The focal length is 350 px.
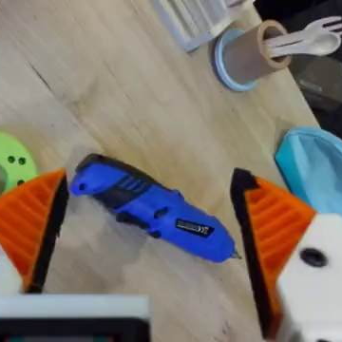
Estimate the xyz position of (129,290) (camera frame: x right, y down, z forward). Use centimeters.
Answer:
(-4.4, 12.5, 36.2)

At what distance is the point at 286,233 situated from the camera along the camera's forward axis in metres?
0.135

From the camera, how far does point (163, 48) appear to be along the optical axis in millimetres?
399

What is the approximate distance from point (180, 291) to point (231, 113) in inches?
9.09

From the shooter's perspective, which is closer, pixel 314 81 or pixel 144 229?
pixel 144 229

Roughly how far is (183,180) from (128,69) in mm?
139

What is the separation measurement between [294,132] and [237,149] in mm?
89

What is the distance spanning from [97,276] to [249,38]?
0.310 metres

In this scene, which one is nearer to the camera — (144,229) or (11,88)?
(11,88)

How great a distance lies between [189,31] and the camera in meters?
0.399

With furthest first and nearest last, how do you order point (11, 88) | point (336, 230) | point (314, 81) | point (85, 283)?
1. point (314, 81)
2. point (85, 283)
3. point (11, 88)
4. point (336, 230)

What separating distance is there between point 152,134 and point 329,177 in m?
0.257

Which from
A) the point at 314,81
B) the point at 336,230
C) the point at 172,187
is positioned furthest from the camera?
the point at 314,81

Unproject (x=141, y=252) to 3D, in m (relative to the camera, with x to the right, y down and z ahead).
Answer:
(-0.032, 0.087, 0.373)

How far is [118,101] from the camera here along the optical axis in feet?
1.185

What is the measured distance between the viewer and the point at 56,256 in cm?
31.8

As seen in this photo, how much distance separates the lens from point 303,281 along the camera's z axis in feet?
0.363

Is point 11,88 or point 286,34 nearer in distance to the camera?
point 11,88

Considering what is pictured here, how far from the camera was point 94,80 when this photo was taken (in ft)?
1.134

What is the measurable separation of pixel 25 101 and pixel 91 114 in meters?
0.064

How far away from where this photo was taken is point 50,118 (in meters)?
0.318

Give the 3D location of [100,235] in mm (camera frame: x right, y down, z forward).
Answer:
(-70, 65, 345)

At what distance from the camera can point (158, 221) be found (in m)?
0.343
